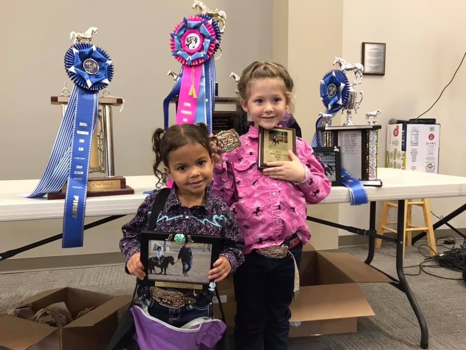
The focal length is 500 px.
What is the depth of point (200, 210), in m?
1.300
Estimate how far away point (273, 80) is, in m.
1.377
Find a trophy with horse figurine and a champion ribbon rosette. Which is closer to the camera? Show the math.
Trophy with horse figurine: pixel (349, 131), depth ≈ 167.5 cm
Champion ribbon rosette: pixel (77, 135), depth ≈ 144.5 cm
Depths: 144.5 < 167.5
Answer: champion ribbon rosette
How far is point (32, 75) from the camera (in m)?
2.350
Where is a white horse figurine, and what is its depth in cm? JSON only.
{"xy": [351, 68], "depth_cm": 174.6}
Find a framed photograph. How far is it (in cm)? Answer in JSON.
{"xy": [177, 259], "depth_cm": 124.7}
